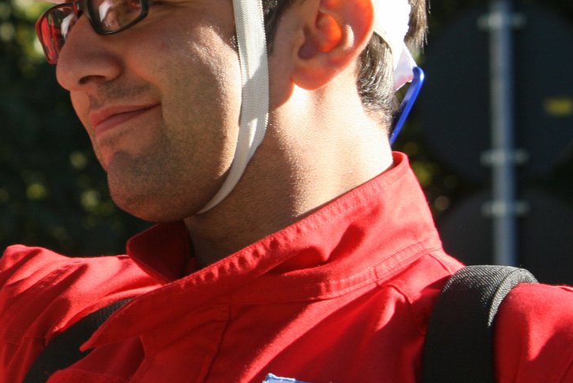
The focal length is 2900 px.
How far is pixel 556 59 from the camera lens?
984cm

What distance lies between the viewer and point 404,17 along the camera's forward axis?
5.08 m

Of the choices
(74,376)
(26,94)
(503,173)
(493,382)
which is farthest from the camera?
(26,94)

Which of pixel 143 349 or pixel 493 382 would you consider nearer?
pixel 493 382

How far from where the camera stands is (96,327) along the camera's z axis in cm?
479

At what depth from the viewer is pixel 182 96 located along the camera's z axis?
466cm

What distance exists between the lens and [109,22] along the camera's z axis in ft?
15.6

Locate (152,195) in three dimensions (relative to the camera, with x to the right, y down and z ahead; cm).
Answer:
(-22, 1, 471)

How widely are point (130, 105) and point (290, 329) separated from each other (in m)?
0.56

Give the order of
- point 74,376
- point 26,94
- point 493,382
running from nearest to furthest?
1. point 493,382
2. point 74,376
3. point 26,94

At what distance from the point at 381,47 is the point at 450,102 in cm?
490

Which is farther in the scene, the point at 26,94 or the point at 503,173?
the point at 26,94

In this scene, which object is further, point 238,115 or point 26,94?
point 26,94

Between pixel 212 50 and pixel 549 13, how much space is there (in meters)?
5.53

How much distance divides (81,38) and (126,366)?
58cm

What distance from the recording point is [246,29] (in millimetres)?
4676

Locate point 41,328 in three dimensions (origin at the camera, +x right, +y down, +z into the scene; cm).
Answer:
(-42, 24, 500)

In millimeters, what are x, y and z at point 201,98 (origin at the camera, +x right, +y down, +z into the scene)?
(-136, -148, 4646)

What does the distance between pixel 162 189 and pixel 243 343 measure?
41 centimetres

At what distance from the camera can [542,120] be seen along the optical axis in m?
9.72

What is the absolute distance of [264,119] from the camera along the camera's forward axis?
15.5ft

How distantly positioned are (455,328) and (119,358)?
0.86 metres

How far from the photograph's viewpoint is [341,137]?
490 cm
